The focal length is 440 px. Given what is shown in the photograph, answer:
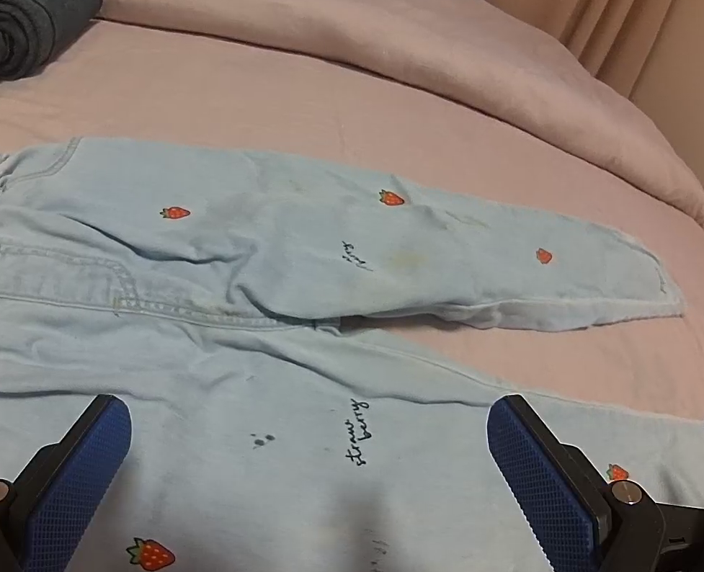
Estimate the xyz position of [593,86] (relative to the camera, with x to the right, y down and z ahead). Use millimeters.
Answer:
(540, -427, 811)

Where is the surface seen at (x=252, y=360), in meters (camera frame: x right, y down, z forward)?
(-0.048, 0.036, 0.211)

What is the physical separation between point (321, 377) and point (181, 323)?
75 mm

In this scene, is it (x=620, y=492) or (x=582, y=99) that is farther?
(x=582, y=99)

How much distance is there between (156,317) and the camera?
0.207 metres

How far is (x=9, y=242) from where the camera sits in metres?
0.179

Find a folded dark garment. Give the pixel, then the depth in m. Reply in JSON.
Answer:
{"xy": [4, 19], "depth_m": 0.259}

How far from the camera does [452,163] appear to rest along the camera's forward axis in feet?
1.465

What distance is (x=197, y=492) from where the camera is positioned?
0.523 ft

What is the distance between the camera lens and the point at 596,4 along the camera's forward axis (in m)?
0.999

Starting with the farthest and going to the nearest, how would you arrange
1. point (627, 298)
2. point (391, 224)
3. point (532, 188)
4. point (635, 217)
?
1. point (635, 217)
2. point (532, 188)
3. point (627, 298)
4. point (391, 224)

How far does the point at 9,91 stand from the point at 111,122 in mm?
124

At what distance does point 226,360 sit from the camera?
207mm

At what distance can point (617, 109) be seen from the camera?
734 mm

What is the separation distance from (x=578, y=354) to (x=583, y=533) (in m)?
0.278

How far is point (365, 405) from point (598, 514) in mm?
150

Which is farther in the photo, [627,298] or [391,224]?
[627,298]

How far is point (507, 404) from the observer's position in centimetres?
10.8
